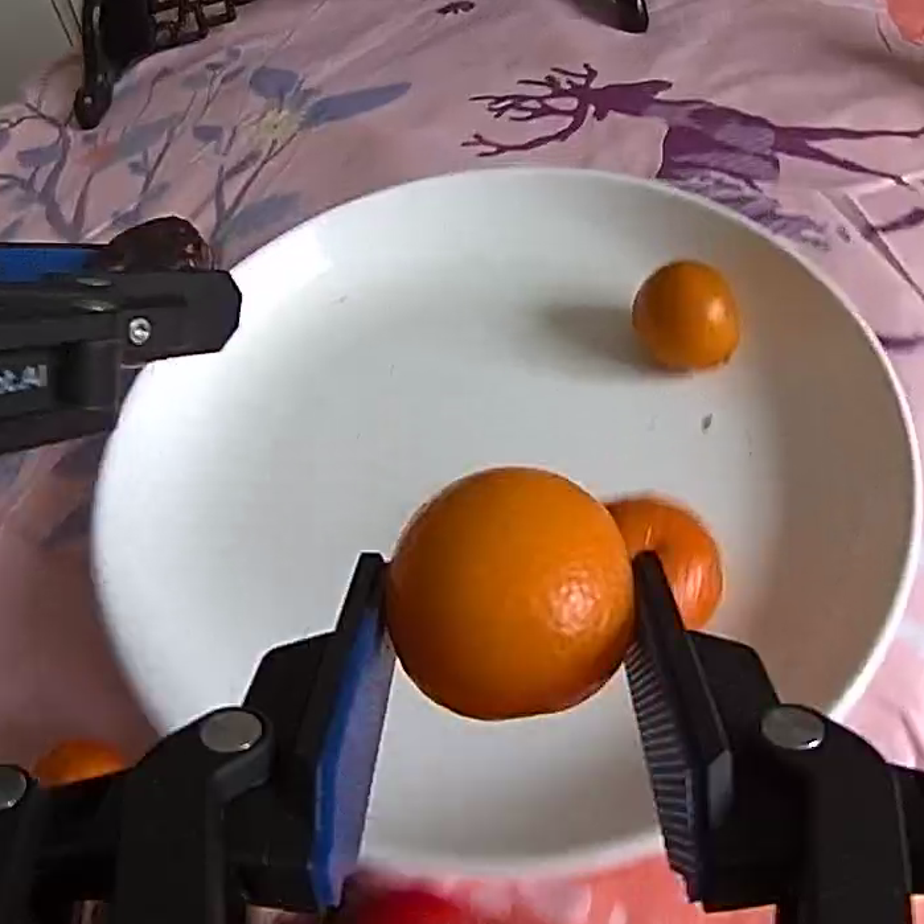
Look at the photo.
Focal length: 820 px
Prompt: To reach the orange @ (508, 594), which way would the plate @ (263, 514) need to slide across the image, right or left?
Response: right

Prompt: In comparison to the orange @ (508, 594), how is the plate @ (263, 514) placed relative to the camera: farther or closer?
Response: farther

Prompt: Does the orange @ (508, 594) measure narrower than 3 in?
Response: Yes.

